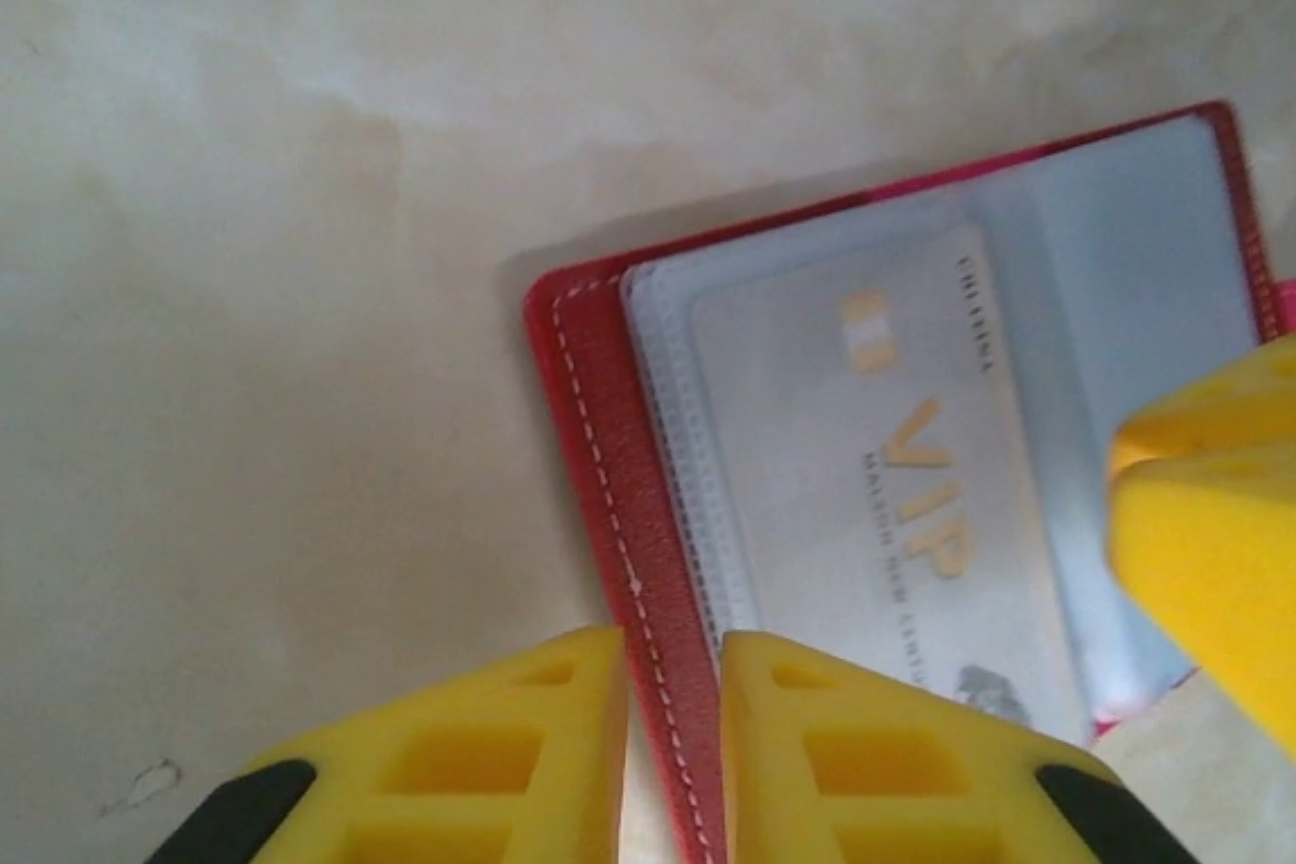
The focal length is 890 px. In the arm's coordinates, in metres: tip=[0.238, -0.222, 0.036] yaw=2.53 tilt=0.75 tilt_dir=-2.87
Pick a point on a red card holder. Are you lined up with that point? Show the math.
Red card holder: pixel (579, 332)
Spot straight below the gripper: (580, 632)
Gap right in the image ≈ -0.004 m
Gap up in the image ≈ 0.037 m
Image right, in the arm's axes = (cos(yaw), sin(yaw)) = (cos(2.53), sin(2.53)) = (-0.819, 0.574)
Image up, in the arm's axes = (-sin(yaw), cos(yaw)) = (-0.574, -0.819)
Move = gap right × image right + gap up × image up = -0.004 × (-0.819, 0.574) + 0.037 × (-0.574, -0.819) = (-0.018, -0.033) m
Target = tip + move = (0.238, -0.222) + (-0.018, -0.033) = (0.220, -0.255) m
Distance to move = √((-0.018)² + (-0.033)²) = 0.038 m
Lined up (within 0.02 m)? 0.038 ≥ 0.02, so no
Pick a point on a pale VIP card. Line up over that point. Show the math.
Pale VIP card: pixel (854, 366)
Spot straight below the gripper: (580, 632)
Gap right in the image ≈ 0.033 m
Gap up in the image ≈ 0.034 m
Image right, in the arm's axes = (cos(yaw), sin(yaw)) = (cos(2.53), sin(2.53)) = (-0.819, 0.574)
Image up, in the arm's axes = (-sin(yaw), cos(yaw)) = (-0.574, -0.819)
Move = gap right × image right + gap up × image up = 0.033 × (-0.819, 0.574) + 0.034 × (-0.574, -0.819) = (-0.047, -0.009) m
Target = tip + move = (0.238, -0.222) + (-0.047, -0.009) = (0.191, -0.231) m
Distance to move = √((-0.047)² + (-0.009)²) = 0.048 m
Lined up already (within 0.02 m)? 0.048 ≥ 0.02, so no
